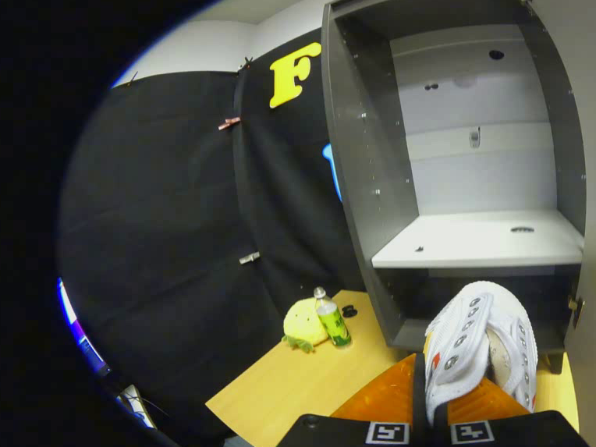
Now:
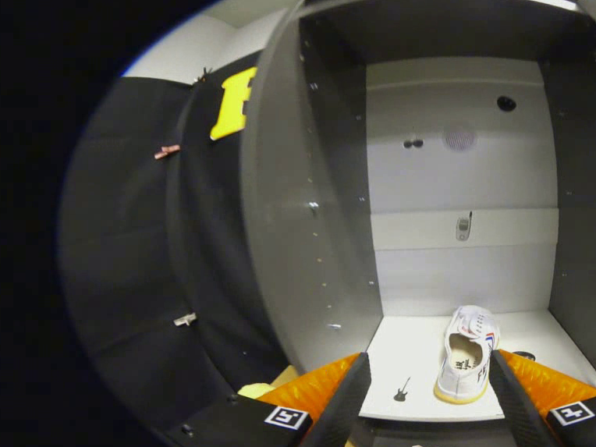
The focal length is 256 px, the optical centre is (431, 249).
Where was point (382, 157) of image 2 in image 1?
[410, 98]
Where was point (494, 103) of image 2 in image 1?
[486, 55]
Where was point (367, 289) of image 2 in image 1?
[404, 186]
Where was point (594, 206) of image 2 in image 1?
[560, 107]
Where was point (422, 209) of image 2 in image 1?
[443, 130]
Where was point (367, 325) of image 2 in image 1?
[404, 214]
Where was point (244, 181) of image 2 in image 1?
[325, 96]
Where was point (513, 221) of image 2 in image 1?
[513, 133]
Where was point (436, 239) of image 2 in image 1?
[455, 148]
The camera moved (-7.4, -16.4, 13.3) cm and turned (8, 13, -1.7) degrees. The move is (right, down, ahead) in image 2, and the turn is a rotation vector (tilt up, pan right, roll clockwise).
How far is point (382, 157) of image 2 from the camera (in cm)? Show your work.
In image 1: (410, 98)
Lens distortion: too large to triangulate
Depth by eye ≈ 42.3 cm
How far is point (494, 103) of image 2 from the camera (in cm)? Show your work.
In image 1: (486, 55)
Lens distortion: too large to triangulate
Depth by eye ≈ 38.2 cm
